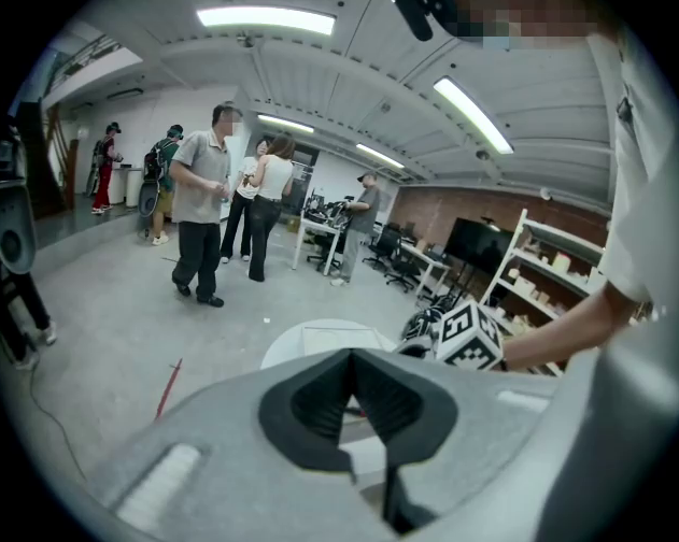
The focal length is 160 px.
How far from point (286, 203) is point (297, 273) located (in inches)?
136.13

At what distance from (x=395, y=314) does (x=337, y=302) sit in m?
0.89

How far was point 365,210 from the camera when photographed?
208.2 cm

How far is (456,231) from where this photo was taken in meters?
3.08

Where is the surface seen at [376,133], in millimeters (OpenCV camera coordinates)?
(854, -3281, 3127)

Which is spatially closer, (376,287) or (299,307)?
(299,307)

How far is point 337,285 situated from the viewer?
244.7cm

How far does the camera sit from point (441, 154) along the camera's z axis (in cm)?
291.2

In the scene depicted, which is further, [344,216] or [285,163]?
[344,216]

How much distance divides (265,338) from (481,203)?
489.4 cm

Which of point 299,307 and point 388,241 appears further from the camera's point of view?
point 388,241

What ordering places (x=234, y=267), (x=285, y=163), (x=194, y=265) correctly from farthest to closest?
(x=234, y=267) > (x=285, y=163) > (x=194, y=265)

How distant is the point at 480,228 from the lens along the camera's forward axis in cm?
259.4

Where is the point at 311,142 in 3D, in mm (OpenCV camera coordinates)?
(-849, -3805, 4027)

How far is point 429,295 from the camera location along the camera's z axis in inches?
130.69

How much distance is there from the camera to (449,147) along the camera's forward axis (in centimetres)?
256.2

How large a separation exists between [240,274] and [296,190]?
3922 mm

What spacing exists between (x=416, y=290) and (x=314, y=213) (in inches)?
97.91

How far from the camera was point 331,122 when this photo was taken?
3.05 m

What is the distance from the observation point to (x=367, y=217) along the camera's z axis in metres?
2.13

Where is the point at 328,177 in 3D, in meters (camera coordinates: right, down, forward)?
(-0.361, -3.025, 4.835)

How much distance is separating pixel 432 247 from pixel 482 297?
63.36 inches

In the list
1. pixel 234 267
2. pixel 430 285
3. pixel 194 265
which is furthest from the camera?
pixel 430 285
